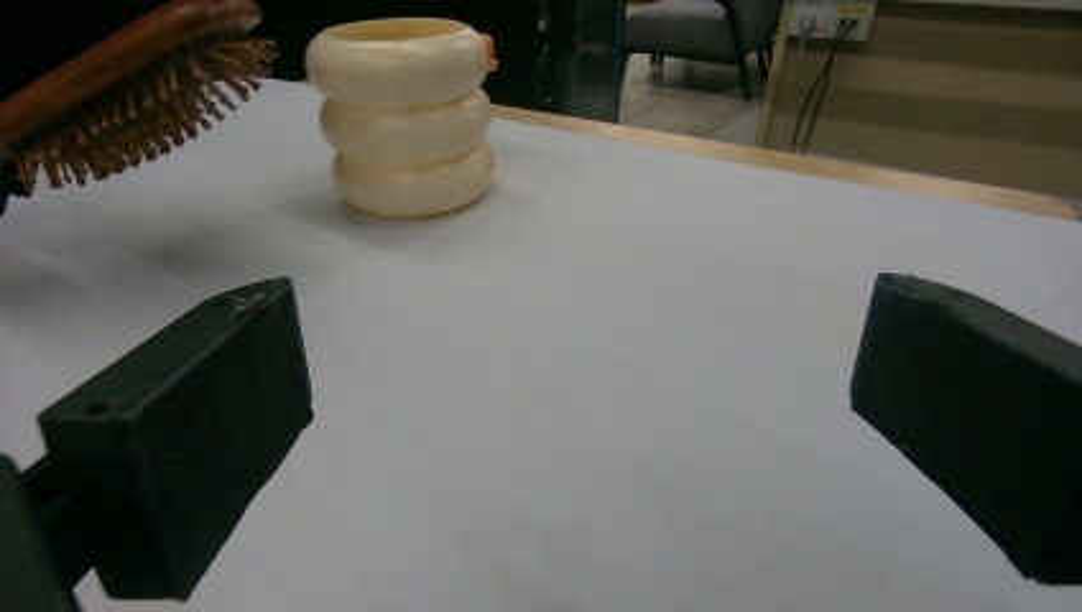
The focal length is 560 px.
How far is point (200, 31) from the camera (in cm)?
22.9
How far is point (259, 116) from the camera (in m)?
0.524
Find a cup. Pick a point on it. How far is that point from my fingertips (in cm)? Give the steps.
Where the fingertips would meet: at (584, 337), depth ~ 11.2 cm
Cup: at (404, 116), depth ~ 30.1 cm
Forward = object depth - fingertip depth = 30.1 - 11.2 = 18.9 cm
Right of the fingertips ~ -8.3 cm
Down from the fingertips ~ -11.0 cm
Total distance = sqrt(forward**2 + right**2 + down**2) = sqrt(18.9**2 + (-8.3)**2 + (-11.0)**2) = 23.4 cm
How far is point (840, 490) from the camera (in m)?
0.175
